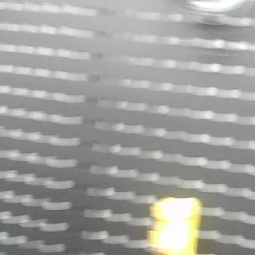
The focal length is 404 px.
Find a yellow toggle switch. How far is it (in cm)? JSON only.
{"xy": [176, 226], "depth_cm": 26.5}
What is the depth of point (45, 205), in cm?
31.6
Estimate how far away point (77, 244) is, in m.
0.307
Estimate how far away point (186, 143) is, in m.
0.289
